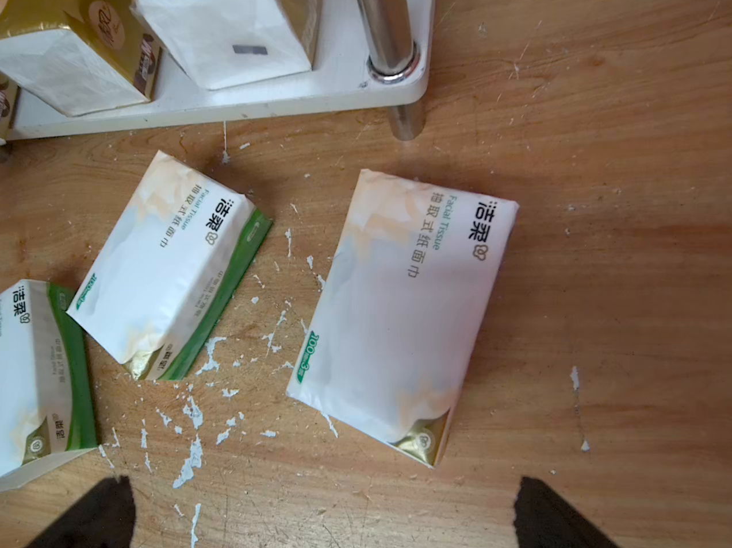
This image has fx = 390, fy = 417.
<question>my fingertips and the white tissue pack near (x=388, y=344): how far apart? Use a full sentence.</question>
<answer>Distance from the claw tips to the white tissue pack near (x=388, y=344) is estimated at 11.3 cm.</answer>
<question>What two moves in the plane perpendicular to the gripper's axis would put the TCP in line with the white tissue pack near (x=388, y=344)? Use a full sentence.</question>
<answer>To line the gripper up with the white tissue pack near (x=388, y=344) in its own frame, it should move 3.0 cm to the right and 2.9 cm down.</answer>
